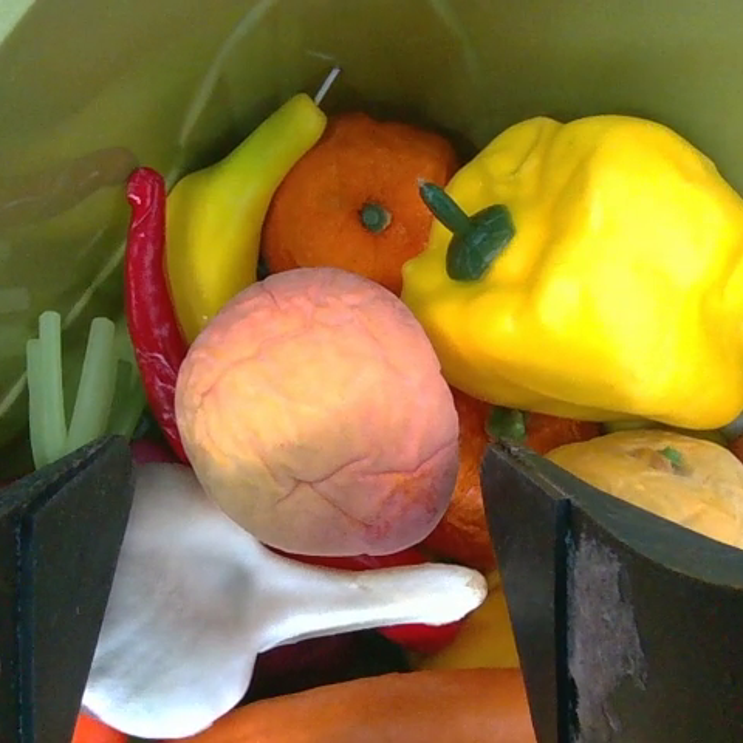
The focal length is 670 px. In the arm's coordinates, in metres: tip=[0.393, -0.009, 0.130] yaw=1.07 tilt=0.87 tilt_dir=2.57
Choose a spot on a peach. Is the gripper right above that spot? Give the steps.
Peach: at (316, 410)
Where the gripper would land: (305, 452)
Gap right in the picture ≈ 0.002 m
Gap up in the picture ≈ 0.010 m
Picture right, in the arm's axes = (cos(yaw), sin(yaw)) = (cos(1.07), sin(1.07)) = (0.480, 0.877)
Picture up, in the arm's axes = (-sin(yaw), cos(yaw)) = (-0.877, 0.480)
Move = gap right · picture right + gap up · picture up = 0.002 · (0.480, 0.877) + 0.010 · (-0.877, 0.480) = (-0.008, 0.007) m
Goal = tip + move = (0.393, -0.009) + (-0.008, 0.007) = (0.385, -0.002) m
Length of the move = √((-0.008)² + 0.007²) = 0.011 m
Lined up (within 0.02 m)? 0.011 < 0.02, so yes
